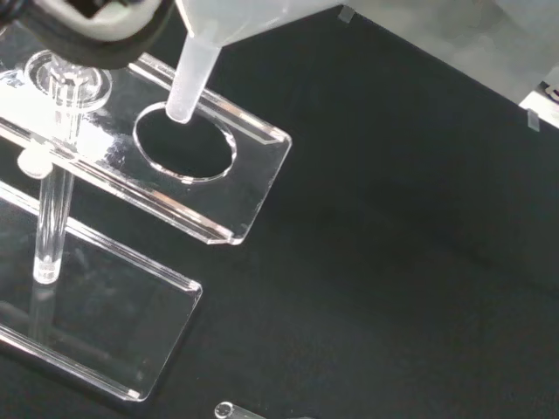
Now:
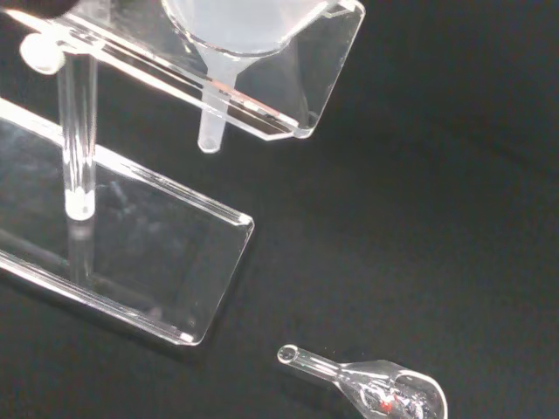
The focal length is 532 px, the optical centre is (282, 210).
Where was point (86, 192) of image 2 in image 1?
[54, 260]
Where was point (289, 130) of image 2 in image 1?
[225, 238]
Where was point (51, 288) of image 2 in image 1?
[13, 344]
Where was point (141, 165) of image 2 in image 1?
[104, 235]
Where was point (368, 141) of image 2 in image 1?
[308, 218]
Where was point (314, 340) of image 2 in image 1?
[249, 397]
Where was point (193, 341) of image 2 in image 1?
[139, 398]
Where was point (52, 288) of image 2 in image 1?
[15, 344]
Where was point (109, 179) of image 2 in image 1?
[74, 246]
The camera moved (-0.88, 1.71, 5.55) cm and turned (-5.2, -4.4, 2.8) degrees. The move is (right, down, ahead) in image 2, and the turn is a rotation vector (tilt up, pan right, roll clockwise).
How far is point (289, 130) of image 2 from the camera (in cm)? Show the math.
In image 1: (225, 238)
Lens distortion: small
Without the rotation = (225, 238) rotated by (5.2, 4.4, -2.8) degrees = (266, 191)
Shift in y = 191 - 130 = 61 px
Pixels from centre = 191 - 210 = -19 px
Depth = (focal length * move down - pixels from centre * move ahead) / shift = (532 * 1.71 - (-19) * 5.55) / 61 = (909.72 - (-105.45)) / 61 = 1015.17 / 61 = 16.6 cm
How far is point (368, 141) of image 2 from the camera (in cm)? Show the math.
In image 1: (308, 218)
Lens distortion: small
Without the rotation = (308, 218) rotated by (5.2, 4.4, -2.8) degrees = (349, 167)
Shift in y = 167 - 141 = 26 px
Pixels from centre = 167 - 210 = -43 px
Depth = (focal length * move down - pixels from centre * move ahead) / shift = (532 * 1.71 - (-43) * 5.55) / 26 = (909.72 - (-238.65)) / 26 = 1148.37 / 26 = 44.2 cm
